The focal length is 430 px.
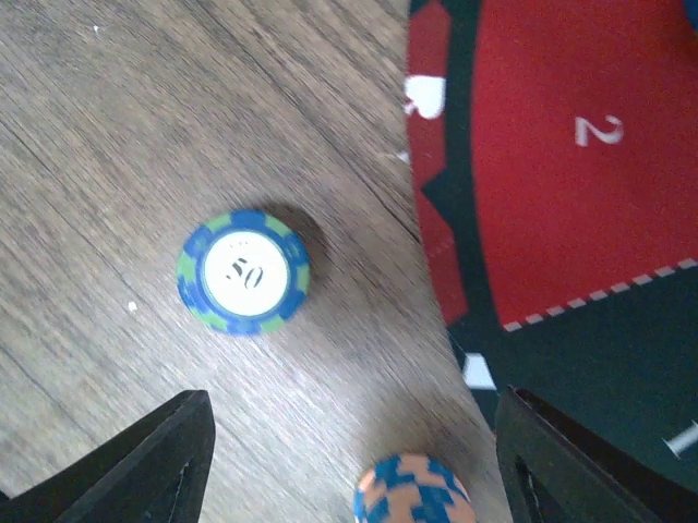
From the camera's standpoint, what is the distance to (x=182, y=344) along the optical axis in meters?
0.152

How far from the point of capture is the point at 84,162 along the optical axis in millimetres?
146

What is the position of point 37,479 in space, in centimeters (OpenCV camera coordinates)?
(-11.8, 8.3, 16.1)

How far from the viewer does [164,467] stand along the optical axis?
0.072 m

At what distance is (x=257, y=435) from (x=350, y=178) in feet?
0.323

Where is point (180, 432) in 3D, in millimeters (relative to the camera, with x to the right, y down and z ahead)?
(-31, 32, 78)

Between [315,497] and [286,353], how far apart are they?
0.056 m

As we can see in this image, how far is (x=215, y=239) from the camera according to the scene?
0.133 metres

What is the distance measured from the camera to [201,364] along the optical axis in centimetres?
15.3

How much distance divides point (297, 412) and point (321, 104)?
0.353 ft

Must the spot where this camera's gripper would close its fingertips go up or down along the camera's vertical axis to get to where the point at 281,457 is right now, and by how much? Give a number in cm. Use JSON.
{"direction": "down", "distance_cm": 3.8}

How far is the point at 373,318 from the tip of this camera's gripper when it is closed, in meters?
0.056

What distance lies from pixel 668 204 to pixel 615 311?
0.126ft

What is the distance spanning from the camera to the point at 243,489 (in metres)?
0.158

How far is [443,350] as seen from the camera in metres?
0.149

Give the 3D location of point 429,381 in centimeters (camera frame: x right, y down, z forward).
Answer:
(2.9, 4.3, 15.0)

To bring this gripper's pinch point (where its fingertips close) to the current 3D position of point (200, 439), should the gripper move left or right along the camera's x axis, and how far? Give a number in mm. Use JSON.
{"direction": "left", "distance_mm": 32}

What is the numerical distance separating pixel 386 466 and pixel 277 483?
0.042 metres

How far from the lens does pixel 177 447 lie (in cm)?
7.7

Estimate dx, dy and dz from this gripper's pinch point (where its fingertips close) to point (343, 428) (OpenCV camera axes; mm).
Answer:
(-3, 26, 58)

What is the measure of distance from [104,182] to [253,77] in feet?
0.207

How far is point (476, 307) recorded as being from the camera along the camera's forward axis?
0.144 metres
